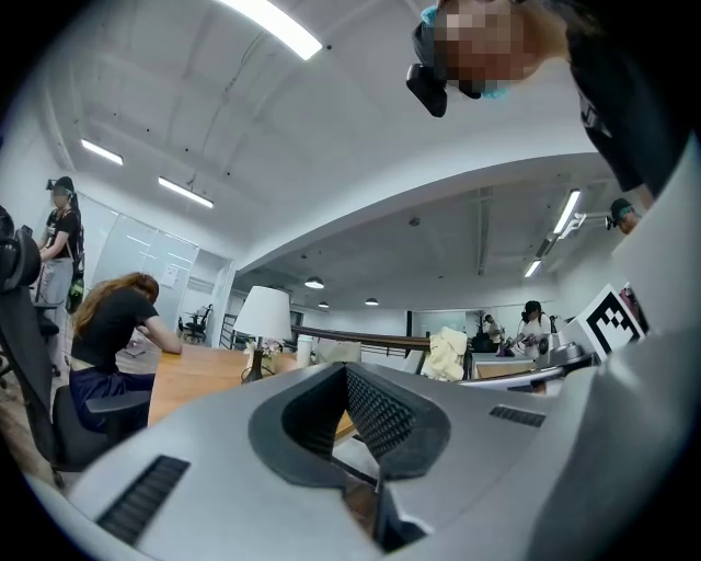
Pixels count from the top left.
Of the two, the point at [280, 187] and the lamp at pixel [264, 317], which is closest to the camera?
lamp at pixel [264, 317]
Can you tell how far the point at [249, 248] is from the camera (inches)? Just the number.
148.2
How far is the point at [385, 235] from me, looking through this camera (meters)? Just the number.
3.716
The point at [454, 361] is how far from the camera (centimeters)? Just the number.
68.8
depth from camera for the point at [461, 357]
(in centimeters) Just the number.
70.1
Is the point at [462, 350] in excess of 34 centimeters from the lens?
yes
